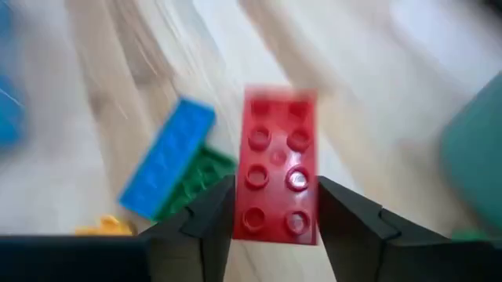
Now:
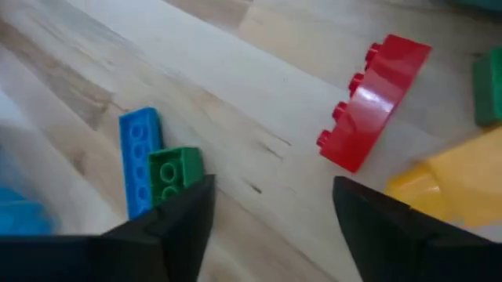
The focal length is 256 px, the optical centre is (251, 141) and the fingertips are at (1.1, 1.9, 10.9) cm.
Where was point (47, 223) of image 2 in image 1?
[15, 133]
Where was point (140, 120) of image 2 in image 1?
[197, 112]
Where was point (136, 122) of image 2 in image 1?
[191, 111]
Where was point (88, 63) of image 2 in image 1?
[169, 38]
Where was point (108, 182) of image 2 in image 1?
[119, 140]
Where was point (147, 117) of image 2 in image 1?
[205, 115]
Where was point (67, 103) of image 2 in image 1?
[124, 50]
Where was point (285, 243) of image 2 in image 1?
out of view
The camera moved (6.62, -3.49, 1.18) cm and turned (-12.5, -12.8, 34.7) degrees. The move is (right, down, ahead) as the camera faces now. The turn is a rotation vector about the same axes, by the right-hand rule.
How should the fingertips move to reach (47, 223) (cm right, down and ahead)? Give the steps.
In image 1: (15, 133)
Lens distortion: small
With the camera's turn undone = (15, 133) rotated by (12.5, 12.8, -34.7) degrees = (120, 184)
Parallax in x = 120 − 47 = 73 px
Pixels from centre = 120 − 251 = -131 px
Depth = (focal length × move right − pixels from centre × move ahead) ÷ parallax = (256 × 6.62 − (-131) × 1.18) ÷ 73 = (1694.72 − (-154.58)) ÷ 73 = 1849.3 ÷ 73 = 25.3 cm
Right of the camera ≈ -20.4 cm
Down from the camera ≈ 8.2 cm
From the fingertips = (right, down, depth) − fingertips = (-20.4, 8.2, 25.3) − (1.1, 1.9, 10.9) = (-21.5, 6.3, 14.4) cm
Is that point where the fingertips would close? no
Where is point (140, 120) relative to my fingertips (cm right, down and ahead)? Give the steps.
In image 1: (197, 112)
Lens distortion: small
With the camera's turn undone = (197, 112) rotated by (12.5, 12.8, -34.7) degrees = (227, 78)
Parallax in x = 227 − 140 = 87 px
Pixels from centre = 227 − 251 = -24 px
Depth = (focal length × move right − pixels from centre × move ahead) ÷ parallax = (256 × 6.62 − (-24) × 1.18) ÷ 87 = (1694.72 − (-28.32)) ÷ 87 = 1723.04 ÷ 87 = 19.8 cm
Right of the camera = (x − centre x) × depth ÷ focal length = (140 − 251) × 19.8 ÷ 256 = -8.6 cm
Down from the camera = (y − centre y) × depth ÷ focal length = (120 − 141) × 19.8 ÷ 256 = -1.6 cm
From the fingertips = (right, down, depth) − fingertips = (-8.6, -1.6, 19.8) − (1.1, 1.9, 10.9) = (-9.7, -3.5, 8.9) cm
Is that point where the fingertips would close? no
